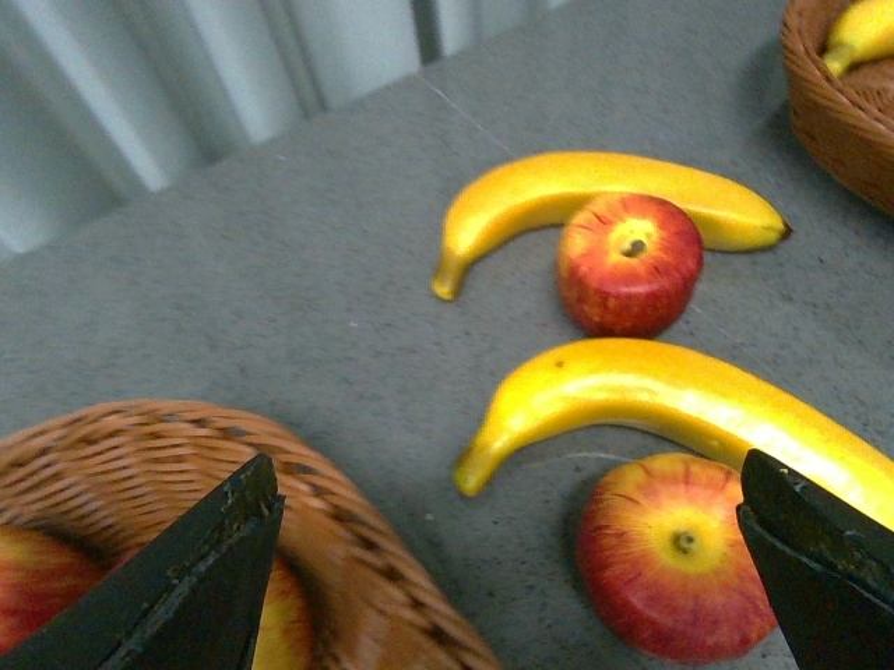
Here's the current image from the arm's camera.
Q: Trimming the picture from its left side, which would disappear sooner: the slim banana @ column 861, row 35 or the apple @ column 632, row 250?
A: the apple
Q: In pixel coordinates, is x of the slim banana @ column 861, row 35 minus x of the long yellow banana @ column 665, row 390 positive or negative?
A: positive
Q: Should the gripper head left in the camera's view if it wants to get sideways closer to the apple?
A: no
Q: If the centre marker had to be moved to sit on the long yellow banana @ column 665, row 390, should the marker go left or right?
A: right
